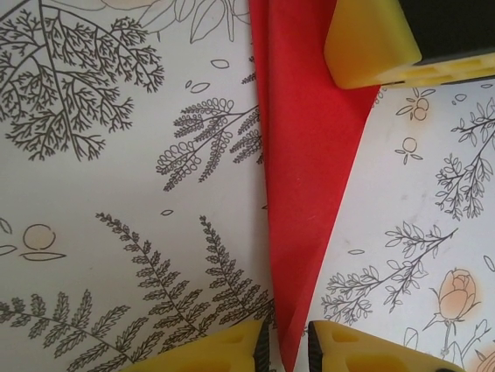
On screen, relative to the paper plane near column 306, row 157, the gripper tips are lower.
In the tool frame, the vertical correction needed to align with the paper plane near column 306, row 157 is 4 cm up.
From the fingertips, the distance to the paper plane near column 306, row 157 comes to 5 cm.
